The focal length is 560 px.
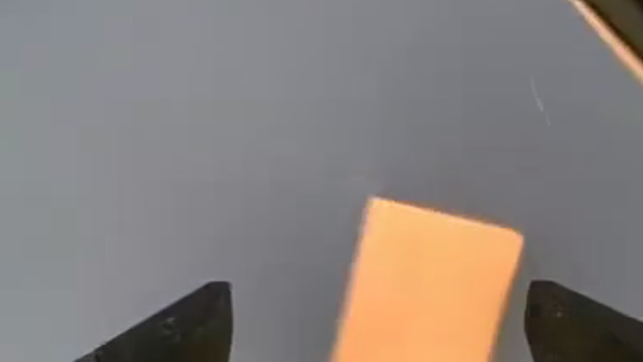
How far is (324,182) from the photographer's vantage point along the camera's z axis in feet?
0.448

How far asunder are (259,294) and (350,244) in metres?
0.026

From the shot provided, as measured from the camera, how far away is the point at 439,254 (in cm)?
11.5

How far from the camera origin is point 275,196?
0.452 feet

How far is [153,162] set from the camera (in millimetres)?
141

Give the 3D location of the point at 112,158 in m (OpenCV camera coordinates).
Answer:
(-0.053, -0.005, 0.142)

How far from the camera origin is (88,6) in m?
0.142

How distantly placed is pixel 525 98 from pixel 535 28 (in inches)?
0.64

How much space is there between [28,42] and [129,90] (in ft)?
0.096

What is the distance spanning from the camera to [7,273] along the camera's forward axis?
5.69 inches

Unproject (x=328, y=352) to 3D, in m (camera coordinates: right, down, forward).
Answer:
(0.002, 0.043, 0.137)

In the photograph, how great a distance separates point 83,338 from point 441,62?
114mm

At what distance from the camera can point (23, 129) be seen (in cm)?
14.4

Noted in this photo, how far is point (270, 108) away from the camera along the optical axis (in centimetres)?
13.7

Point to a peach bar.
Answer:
(414,355)
